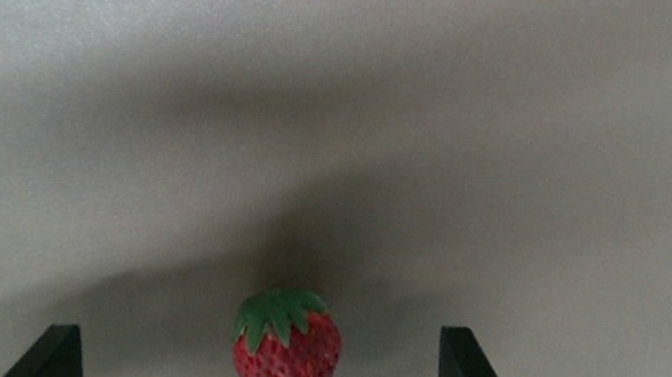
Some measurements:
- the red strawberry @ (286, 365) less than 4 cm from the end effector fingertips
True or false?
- True.
